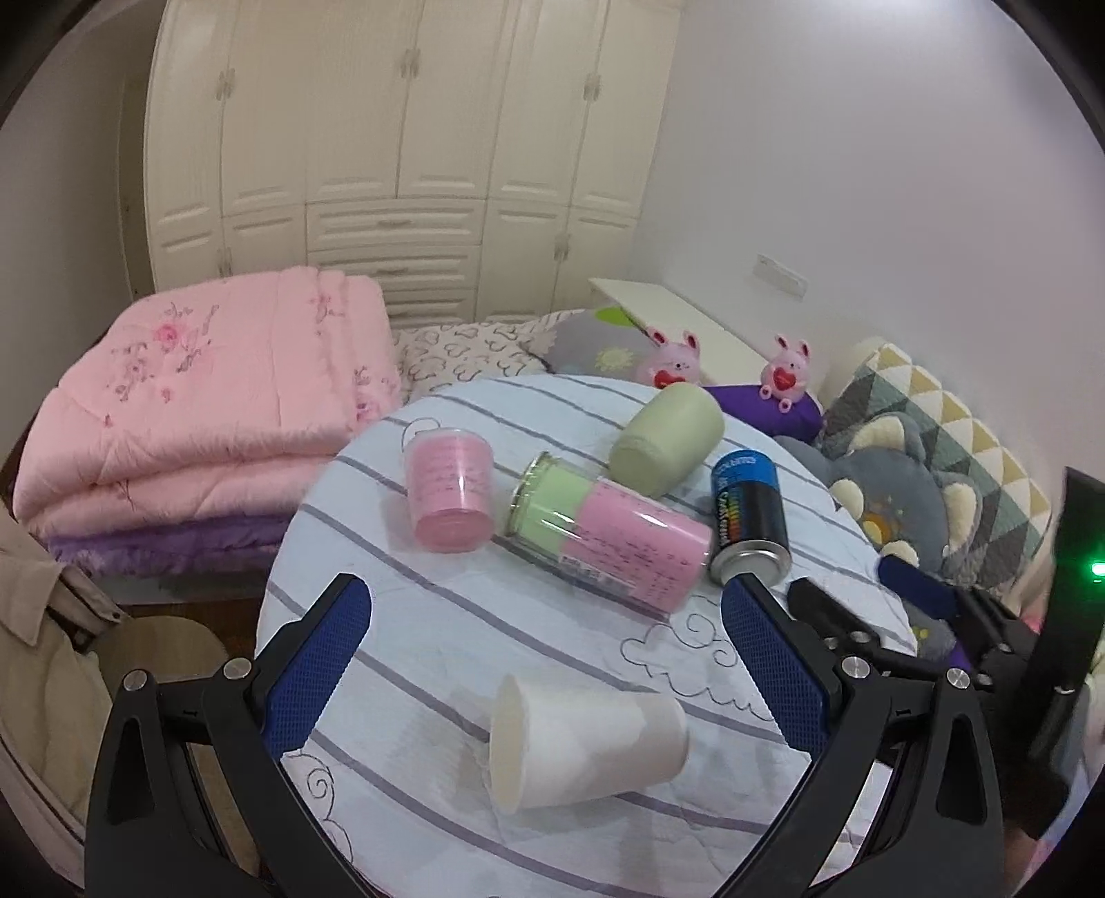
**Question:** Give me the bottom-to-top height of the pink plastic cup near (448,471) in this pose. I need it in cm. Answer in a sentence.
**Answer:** In this pose, the height of the pink plastic cup near (448,471) is 6cm.

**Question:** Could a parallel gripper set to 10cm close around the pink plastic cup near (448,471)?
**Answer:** Yes.

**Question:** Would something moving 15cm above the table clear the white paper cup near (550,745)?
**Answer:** Yes.

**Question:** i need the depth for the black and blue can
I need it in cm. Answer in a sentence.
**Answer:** The black and blue can lies at roughly 29cm from the camera.

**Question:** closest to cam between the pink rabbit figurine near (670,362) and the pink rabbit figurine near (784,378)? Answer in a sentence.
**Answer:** Checking the pink rabbit figurine near (670,362) against the pink rabbit figurine near (784,378), the one with less depth is the pink rabbit figurine near (670,362).

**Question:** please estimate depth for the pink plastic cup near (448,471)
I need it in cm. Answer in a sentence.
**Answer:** The pink plastic cup near (448,471) appears at a camera distance of 28cm.

